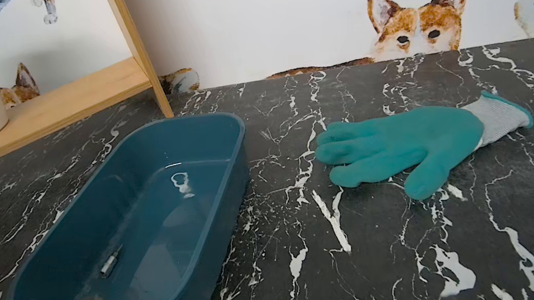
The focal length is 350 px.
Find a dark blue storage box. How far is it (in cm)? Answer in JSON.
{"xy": [155, 207], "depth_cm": 41.0}
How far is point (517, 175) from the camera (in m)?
0.33
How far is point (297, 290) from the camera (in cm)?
29.1
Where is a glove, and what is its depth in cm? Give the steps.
Location: (429, 136)
Edges: (331, 170), (505, 135)
Size in pixels = sqrt((505 - 331)^2 + (170 - 135)^2) = 177 px
Real size: about 18.7 cm
Distance from the camera = focal length * real size / size in pixels = 350 * 18.7 / 177 = 37.0 cm
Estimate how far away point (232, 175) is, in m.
0.34
